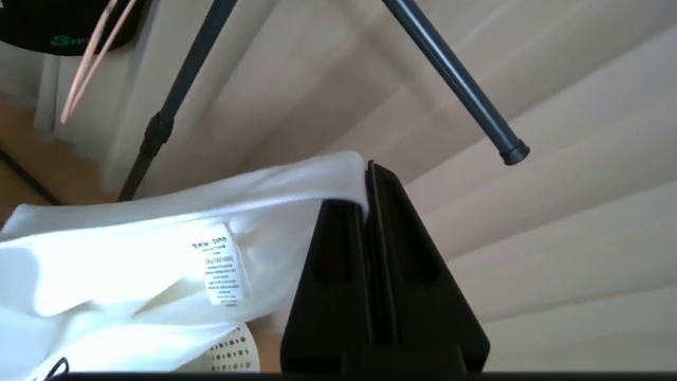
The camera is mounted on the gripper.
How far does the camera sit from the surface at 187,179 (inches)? 40.8
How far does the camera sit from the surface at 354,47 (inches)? 23.5
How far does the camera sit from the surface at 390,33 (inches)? 21.7
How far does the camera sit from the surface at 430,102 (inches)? 22.6
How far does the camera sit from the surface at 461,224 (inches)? 26.7
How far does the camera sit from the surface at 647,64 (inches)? 16.4
